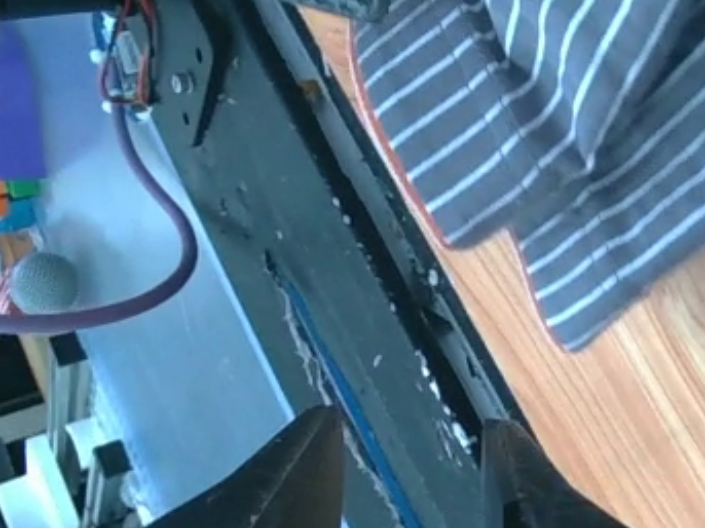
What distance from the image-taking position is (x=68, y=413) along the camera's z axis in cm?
89.1

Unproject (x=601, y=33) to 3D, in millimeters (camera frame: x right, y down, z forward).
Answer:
(40, -37, 140)

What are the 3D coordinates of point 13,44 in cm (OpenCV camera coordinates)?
(-23.9, -15.5, 66.7)

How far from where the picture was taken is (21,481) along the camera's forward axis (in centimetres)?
102.7

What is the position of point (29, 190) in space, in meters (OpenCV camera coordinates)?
(-0.272, -0.062, 0.791)

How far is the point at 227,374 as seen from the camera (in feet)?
1.56

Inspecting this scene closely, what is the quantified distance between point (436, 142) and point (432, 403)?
15.3cm

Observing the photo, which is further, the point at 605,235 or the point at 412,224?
the point at 412,224

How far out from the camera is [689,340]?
0.627 ft

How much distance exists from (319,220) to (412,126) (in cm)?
17.7

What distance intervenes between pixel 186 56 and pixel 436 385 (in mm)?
188

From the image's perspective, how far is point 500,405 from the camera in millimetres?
282

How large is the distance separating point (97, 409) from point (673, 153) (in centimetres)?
76.0

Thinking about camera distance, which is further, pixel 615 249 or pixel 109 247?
pixel 109 247

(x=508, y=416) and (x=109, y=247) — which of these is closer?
(x=508, y=416)

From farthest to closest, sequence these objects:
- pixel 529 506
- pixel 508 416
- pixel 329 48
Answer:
1. pixel 329 48
2. pixel 508 416
3. pixel 529 506

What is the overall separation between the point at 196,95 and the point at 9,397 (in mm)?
4262

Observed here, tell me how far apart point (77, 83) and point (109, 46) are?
0.13m

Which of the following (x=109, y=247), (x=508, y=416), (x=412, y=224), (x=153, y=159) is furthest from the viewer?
(x=109, y=247)

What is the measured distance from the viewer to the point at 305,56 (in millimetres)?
357

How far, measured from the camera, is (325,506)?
0.421ft

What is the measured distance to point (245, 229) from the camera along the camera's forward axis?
15.68 inches

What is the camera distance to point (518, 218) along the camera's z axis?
0.552ft
